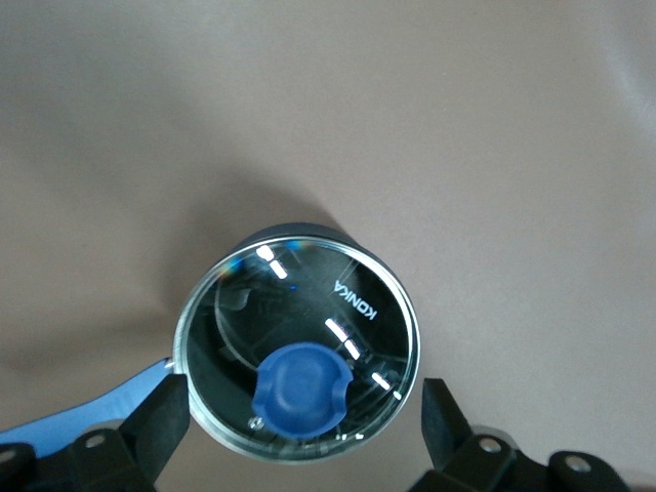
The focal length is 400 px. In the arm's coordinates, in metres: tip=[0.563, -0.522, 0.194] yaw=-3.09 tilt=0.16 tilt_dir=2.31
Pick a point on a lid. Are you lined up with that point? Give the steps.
Lid: at (297, 345)
Where the gripper would land: (302, 342)
Gap right in the image ≈ -0.002 m
Gap up in the image ≈ -0.002 m
Image right, in the arm's axes = (cos(yaw), sin(yaw)) = (cos(-3.09), sin(-3.09)) = (-0.999, -0.052)
Image up, in the arm's axes = (-sin(yaw), cos(yaw)) = (0.052, -0.999)
Move = gap right × image right + gap up × image up = -0.002 × (-0.999, -0.052) + (-0.002) × (0.052, -0.999) = (0.002, 0.002) m
Target = tip + move = (0.563, -0.522) + (0.002, 0.002) = (0.565, -0.520) m
Length of the move = √(0.002² + 0.002²) = 0.003 m
Lined up (within 0.02 m)? 0.003 < 0.02, so yes
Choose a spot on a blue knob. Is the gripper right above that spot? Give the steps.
Blue knob: at (303, 378)
Where the gripper would land: (302, 342)
Gap right in the image ≈ 0.001 m
Gap up in the image ≈ -0.025 m
Image right, in the arm's axes = (cos(yaw), sin(yaw)) = (cos(-3.09), sin(-3.09)) = (-0.999, -0.052)
Image up, in the arm's axes = (-sin(yaw), cos(yaw)) = (0.052, -0.999)
Move = gap right × image right + gap up × image up = 0.001 × (-0.999, -0.052) + (-0.025) × (0.052, -0.999) = (-0.002, 0.025) m
Target = tip + move = (0.563, -0.522) + (-0.002, 0.025) = (0.561, -0.497) m
Length of the move = √((-0.002)² + 0.025²) = 0.025 m
Lined up (within 0.02 m)? 0.025 ≥ 0.02, so no
